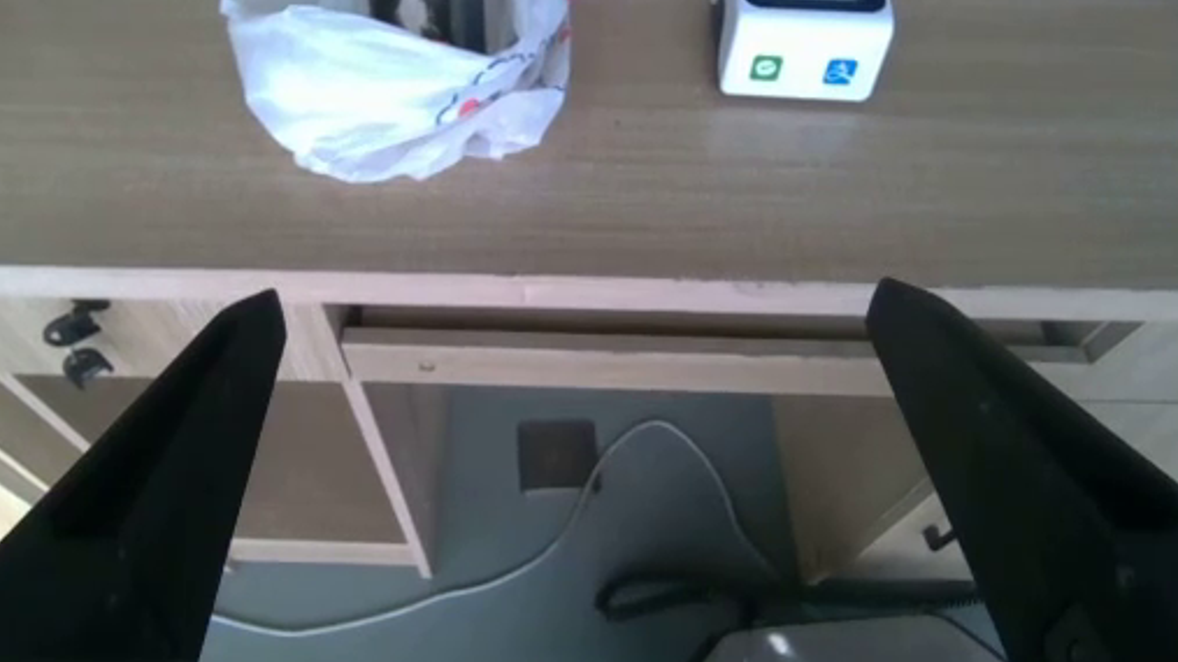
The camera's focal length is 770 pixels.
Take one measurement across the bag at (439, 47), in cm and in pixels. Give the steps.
True span ≈ 19.7 cm
Edge pixels: (233, 47), (568, 47)
Apparent span = 568 - 233 = 335 px
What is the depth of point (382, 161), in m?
0.416
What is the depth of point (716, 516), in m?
1.052
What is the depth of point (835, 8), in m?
0.448
